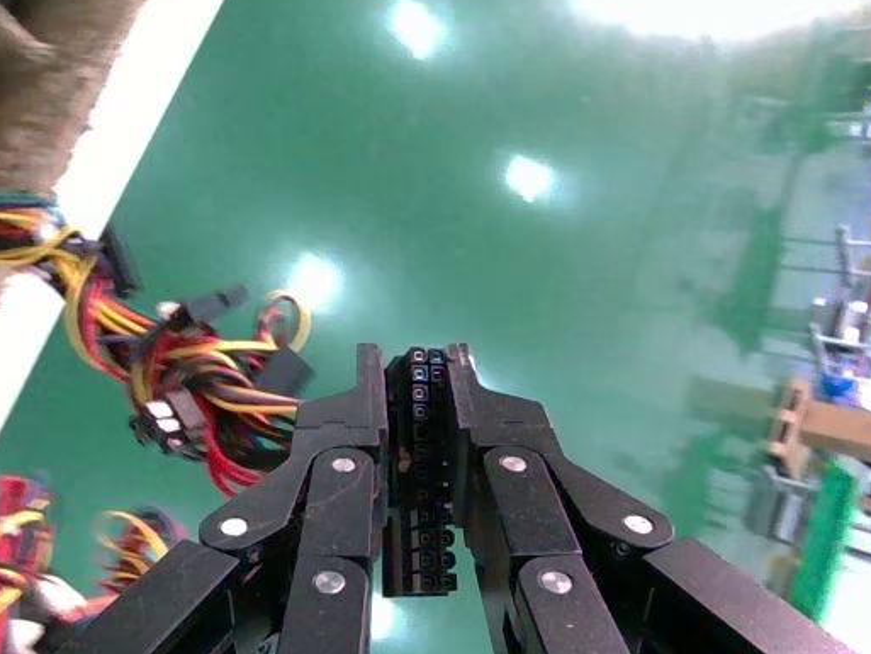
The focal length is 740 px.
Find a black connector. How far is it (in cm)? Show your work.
Location: (420, 478)
Opposite edges: (418, 596), (425, 348)
Size in the image = √((425 − 418)² + (596 − 348)²) = 248 px
Physical size ≈ 4.8 cm
Depth = focal length × physical size / size in the image = 740 × 4.8 / 248 = 14.3 cm
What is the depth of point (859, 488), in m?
4.06
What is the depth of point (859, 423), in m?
3.83
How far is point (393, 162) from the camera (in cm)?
172.2
